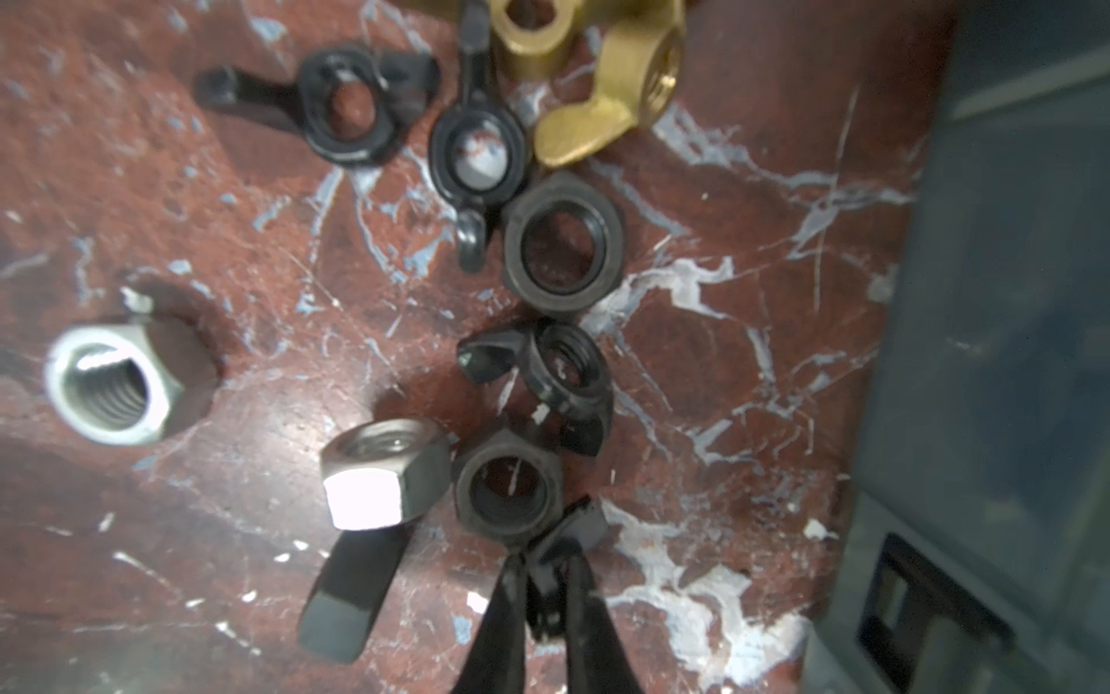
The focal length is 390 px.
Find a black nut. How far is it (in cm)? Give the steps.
Pixel: (506, 519)
Edges: (459, 519), (554, 450)
Size in the image = sqrt((554 - 459)^2 + (519 - 450)^2) = 117 px
True size: about 2.4 cm
Distance from the camera = focal length * true size / size in the image = 390 * 2.4 / 117 = 8.0 cm
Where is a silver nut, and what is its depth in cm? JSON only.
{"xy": [133, 408], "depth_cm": 8.6}
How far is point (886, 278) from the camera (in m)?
0.090
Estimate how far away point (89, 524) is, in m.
0.097
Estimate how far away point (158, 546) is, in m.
0.099
